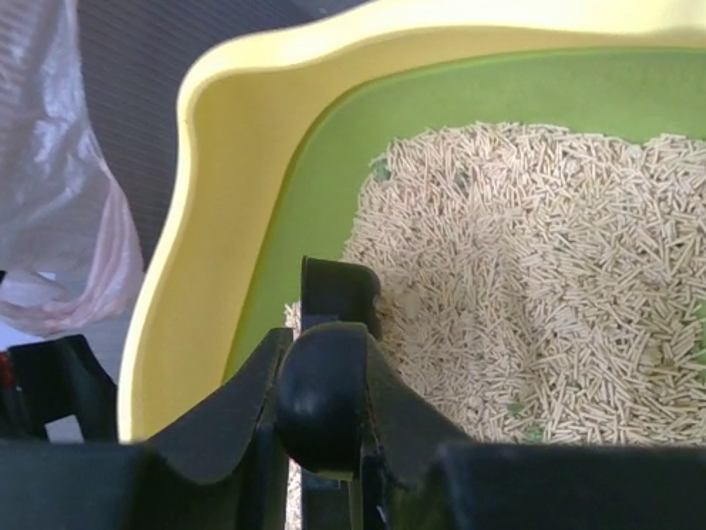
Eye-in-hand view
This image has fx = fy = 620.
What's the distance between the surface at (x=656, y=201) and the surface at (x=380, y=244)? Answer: ~13.0cm
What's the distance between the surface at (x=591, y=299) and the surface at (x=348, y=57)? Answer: ~13.2cm
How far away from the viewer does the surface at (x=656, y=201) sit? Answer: ~23.4cm
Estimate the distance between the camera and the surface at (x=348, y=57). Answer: ~22.2cm
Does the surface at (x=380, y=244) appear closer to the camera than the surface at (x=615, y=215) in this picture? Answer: no
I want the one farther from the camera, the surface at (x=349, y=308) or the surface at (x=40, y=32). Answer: the surface at (x=40, y=32)
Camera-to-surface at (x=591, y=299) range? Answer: ~24.4cm
